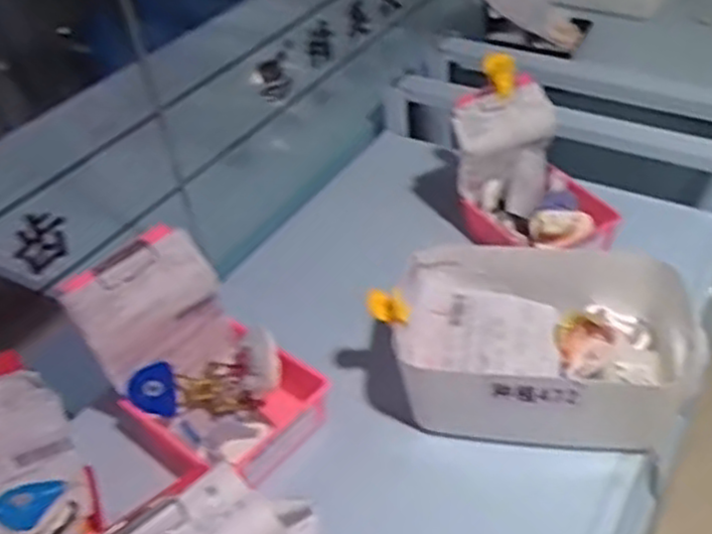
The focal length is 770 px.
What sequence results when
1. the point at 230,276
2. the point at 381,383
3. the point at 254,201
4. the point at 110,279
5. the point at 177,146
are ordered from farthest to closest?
the point at 254,201 → the point at 230,276 → the point at 177,146 → the point at 381,383 → the point at 110,279

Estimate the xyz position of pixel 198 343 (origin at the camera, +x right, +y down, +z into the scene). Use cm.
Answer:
(-18.2, 8.8, 92.4)

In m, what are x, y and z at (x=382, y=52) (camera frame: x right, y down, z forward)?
(0.052, -0.418, 1.509)

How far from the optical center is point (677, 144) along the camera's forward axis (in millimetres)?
1089

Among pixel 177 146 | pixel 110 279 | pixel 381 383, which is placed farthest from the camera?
pixel 177 146

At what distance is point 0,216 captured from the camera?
0.824m

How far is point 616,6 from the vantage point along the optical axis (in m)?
1.639

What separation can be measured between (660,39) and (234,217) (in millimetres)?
934

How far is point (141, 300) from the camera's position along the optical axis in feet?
2.818

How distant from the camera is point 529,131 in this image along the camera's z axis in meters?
1.062

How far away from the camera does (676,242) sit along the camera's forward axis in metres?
1.083

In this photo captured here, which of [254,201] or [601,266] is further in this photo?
[254,201]

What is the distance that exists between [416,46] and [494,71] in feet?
1.811

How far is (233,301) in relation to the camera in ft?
3.704

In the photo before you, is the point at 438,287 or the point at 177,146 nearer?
the point at 438,287

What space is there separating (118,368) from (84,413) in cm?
14.9

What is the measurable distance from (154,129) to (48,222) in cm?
17.3

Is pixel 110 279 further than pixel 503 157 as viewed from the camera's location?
No

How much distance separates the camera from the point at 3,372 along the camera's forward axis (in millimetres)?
748

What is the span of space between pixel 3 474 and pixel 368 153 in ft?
2.515

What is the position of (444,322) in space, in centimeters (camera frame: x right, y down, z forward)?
(10.2, 6.4, 88.2)

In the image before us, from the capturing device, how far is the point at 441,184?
3.925 ft

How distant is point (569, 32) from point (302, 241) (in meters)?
0.723
